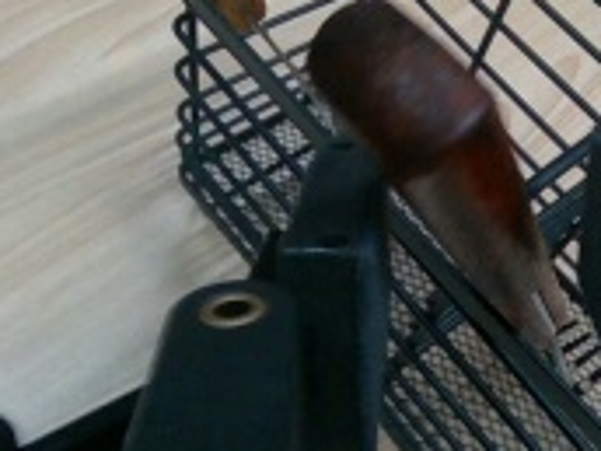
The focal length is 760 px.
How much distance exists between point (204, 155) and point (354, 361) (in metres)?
0.20

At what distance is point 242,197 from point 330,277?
0.20 meters

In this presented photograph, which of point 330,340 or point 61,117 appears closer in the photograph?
point 330,340

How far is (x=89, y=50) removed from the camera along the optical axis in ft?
1.00

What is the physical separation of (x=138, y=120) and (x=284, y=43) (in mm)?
70

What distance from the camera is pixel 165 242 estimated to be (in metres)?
0.27

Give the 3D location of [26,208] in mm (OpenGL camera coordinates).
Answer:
(-90, 7, -271)

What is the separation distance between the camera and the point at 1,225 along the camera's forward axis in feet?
0.88

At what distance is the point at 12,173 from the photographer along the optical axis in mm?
277

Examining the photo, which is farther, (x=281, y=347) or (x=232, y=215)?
(x=232, y=215)

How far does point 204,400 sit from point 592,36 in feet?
1.08

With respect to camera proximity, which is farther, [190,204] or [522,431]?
[190,204]

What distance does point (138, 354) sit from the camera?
251 mm

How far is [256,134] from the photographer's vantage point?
0.27 m

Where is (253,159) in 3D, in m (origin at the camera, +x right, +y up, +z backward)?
(-0.016, 0.024, -0.281)

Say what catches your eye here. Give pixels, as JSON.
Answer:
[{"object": "dark brown wooden handle", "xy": [431, 138]}]

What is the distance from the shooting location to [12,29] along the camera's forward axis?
0.31 meters

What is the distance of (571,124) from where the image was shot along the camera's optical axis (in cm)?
30.9
